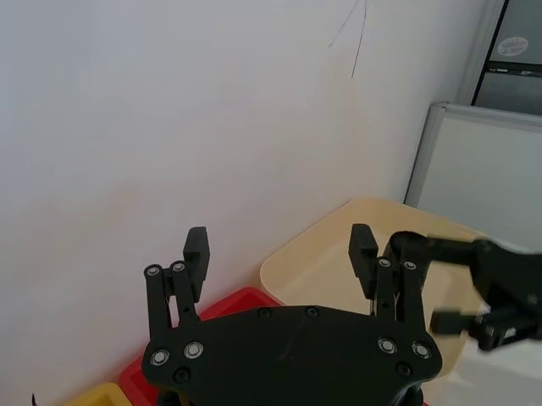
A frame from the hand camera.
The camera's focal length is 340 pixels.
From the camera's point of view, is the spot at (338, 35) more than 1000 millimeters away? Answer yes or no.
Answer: no
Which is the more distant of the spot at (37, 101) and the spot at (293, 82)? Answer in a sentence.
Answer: Of the spot at (37, 101) and the spot at (293, 82), the one with the larger depth is the spot at (293, 82).
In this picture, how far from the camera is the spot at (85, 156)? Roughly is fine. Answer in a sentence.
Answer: In camera coordinates, the spot at (85, 156) has a depth of 244 millimeters.
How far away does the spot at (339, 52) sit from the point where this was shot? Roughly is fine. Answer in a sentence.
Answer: Measured from the camera, the spot at (339, 52) is 445 millimeters away.
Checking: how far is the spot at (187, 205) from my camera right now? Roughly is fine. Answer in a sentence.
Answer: From the lens, the spot at (187, 205) is about 333 millimeters away.
